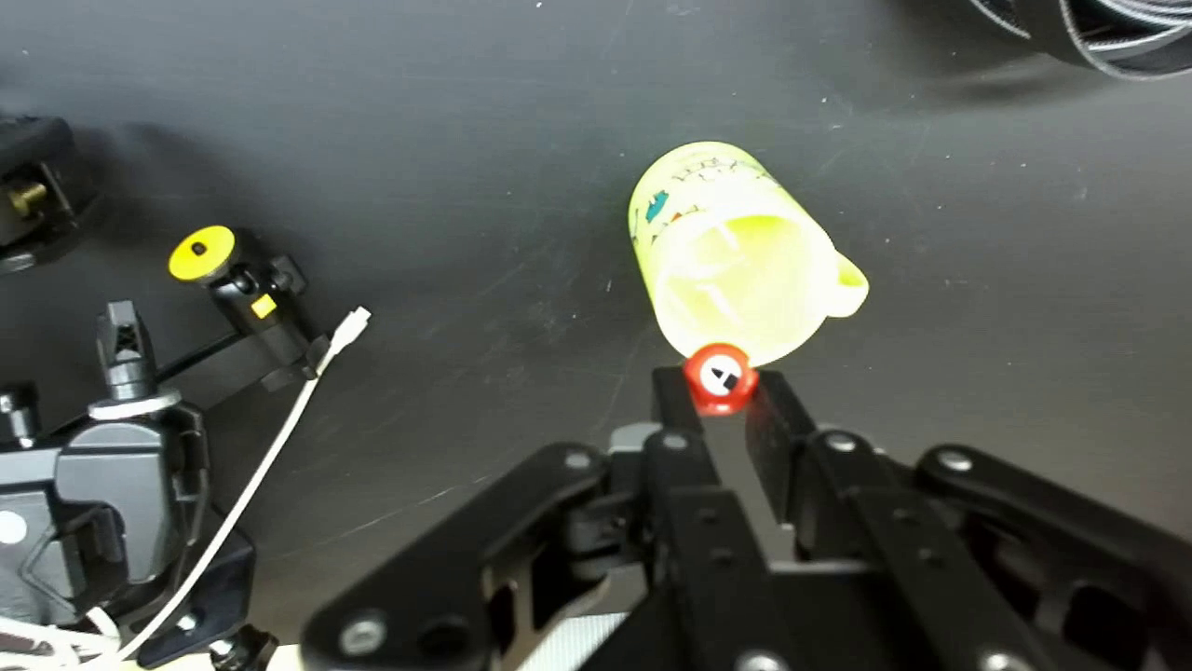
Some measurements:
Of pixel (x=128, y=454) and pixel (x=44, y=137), pixel (x=128, y=454) is higher.
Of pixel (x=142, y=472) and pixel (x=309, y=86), pixel (x=142, y=472) is higher.
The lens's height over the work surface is 0.364 m.
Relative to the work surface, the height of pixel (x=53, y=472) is 0.122 m.
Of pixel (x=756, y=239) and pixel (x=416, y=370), pixel (x=756, y=239) is higher.
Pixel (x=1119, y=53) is 0.055 m above the work surface.
